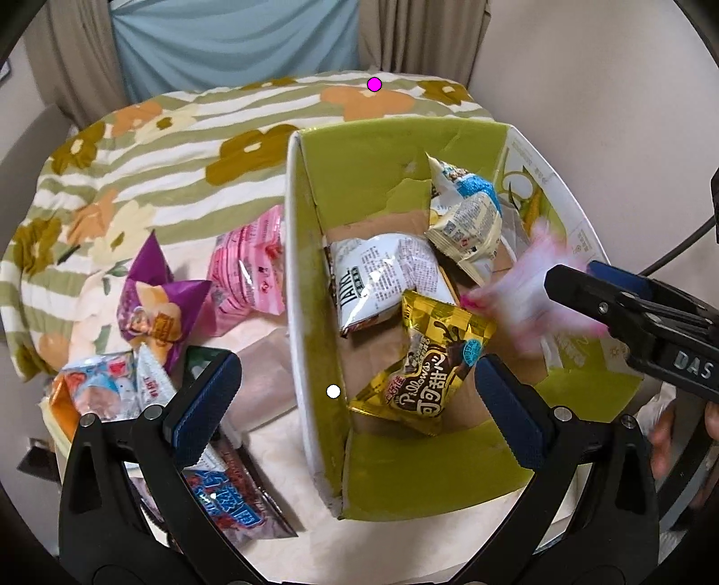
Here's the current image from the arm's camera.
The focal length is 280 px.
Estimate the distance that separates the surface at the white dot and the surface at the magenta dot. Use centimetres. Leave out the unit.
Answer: 107.7
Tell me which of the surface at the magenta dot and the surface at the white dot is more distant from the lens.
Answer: surface at the magenta dot
